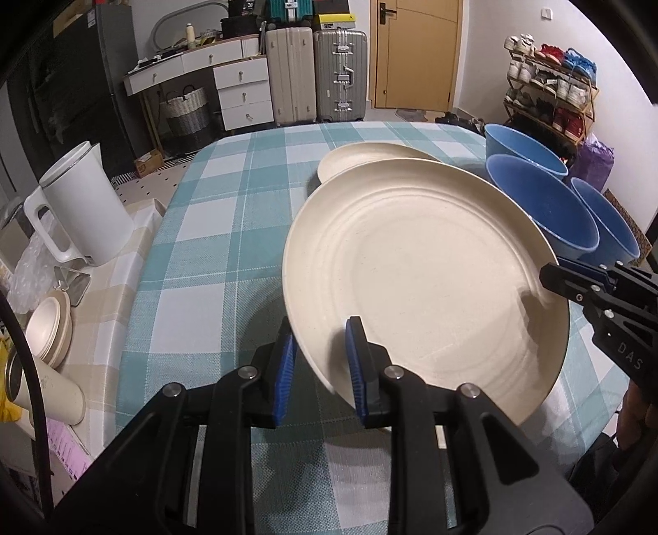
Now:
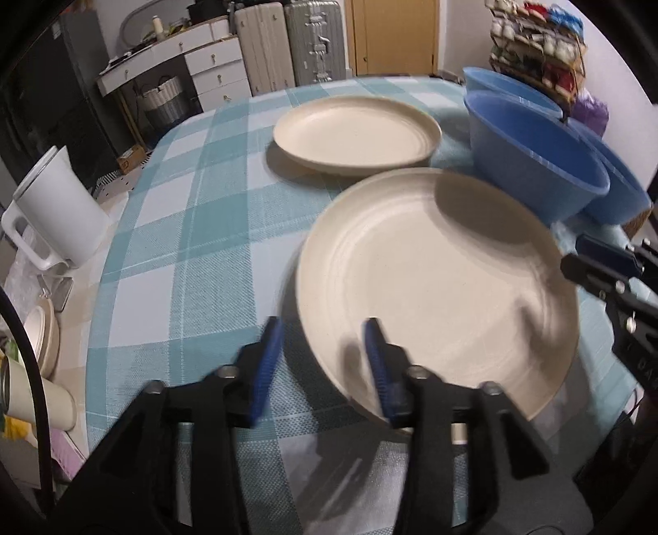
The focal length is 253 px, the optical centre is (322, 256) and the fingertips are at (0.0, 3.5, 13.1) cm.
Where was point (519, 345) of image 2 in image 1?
[506, 354]
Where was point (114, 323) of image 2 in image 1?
[155, 330]
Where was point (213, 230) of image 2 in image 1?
[263, 257]
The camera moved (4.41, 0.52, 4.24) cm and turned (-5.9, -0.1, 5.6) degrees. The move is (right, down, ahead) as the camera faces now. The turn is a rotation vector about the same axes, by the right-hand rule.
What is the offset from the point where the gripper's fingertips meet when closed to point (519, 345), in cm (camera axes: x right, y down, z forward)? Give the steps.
Match in image 1: (506, 354)
Lens distortion: too large to triangulate
Depth by eye: about 13.9 cm
Right of the camera: about 15.0 cm
Down from the camera: about 6.8 cm
Offset = (right, down, depth) - fingertips = (15.0, 6.8, 13.9) - (0.0, 3.5, 13.1) = (15.0, 3.3, 0.8) cm
If I closed now, would that point be between the fingertips? no
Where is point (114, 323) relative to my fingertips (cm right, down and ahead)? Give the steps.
Match in image 1: (155, 330)
Lens distortion: too large to triangulate
Depth by eye: about 18.9 cm
Right of the camera: about -21.8 cm
Down from the camera: about 7.0 cm
Offset = (right, down, depth) - fingertips = (-21.8, 7.0, 18.9) - (0.0, 3.5, 13.1) = (-21.8, 3.5, 5.8) cm
If I closed now, would that point be between the fingertips? no
